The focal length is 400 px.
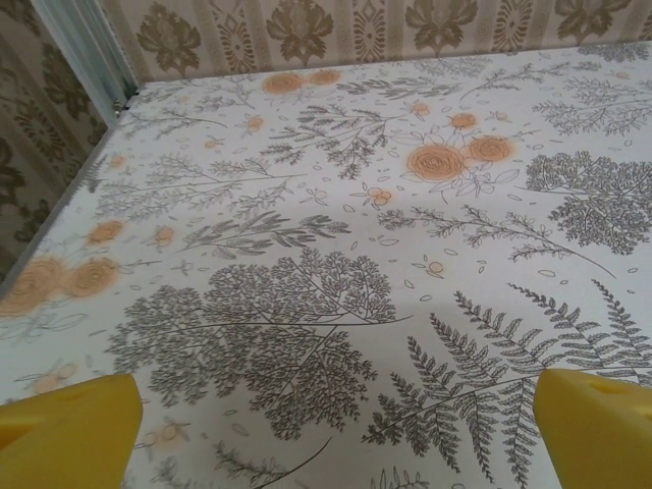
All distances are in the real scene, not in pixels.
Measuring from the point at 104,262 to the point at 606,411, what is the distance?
271 millimetres

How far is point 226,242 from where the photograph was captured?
255mm

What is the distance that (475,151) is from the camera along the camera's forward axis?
0.941 ft

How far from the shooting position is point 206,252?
25.2 centimetres

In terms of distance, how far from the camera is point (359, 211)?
26.1 centimetres

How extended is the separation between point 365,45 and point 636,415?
0.425 m

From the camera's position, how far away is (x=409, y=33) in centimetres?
40.6

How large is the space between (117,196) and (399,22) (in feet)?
1.032

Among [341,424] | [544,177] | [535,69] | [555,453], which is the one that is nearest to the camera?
[555,453]

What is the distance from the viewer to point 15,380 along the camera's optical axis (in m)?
0.208

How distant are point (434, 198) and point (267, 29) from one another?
0.917ft

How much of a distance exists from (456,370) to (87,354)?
19.4 centimetres

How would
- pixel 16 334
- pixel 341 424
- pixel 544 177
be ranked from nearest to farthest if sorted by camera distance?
pixel 341 424 → pixel 16 334 → pixel 544 177

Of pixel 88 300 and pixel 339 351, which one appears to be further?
pixel 88 300

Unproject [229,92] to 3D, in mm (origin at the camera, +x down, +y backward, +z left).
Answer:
(-148, -382, 97)

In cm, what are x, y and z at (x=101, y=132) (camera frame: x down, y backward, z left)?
(-12.7, -44.6, 25.9)

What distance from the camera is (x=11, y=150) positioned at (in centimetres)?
33.7

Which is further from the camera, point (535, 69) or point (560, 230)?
point (535, 69)

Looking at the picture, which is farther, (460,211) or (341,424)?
(460,211)

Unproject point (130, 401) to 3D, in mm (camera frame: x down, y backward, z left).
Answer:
(37, -92, 46)

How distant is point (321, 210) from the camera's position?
26.5 centimetres

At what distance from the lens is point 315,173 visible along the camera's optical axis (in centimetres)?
29.0

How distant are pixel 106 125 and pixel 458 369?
1.507 feet
